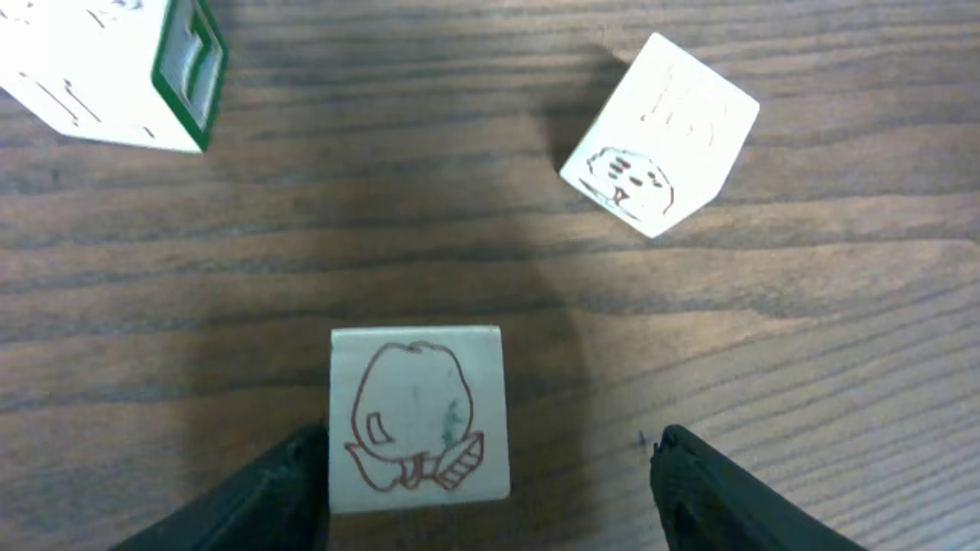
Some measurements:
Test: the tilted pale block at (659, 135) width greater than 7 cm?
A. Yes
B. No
B. No
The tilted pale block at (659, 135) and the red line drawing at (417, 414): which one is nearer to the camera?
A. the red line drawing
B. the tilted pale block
A. the red line drawing
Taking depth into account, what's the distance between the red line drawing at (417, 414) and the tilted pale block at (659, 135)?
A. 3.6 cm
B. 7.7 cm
B. 7.7 cm
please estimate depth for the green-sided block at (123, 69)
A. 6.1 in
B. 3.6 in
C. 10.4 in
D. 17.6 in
B. 3.6 in
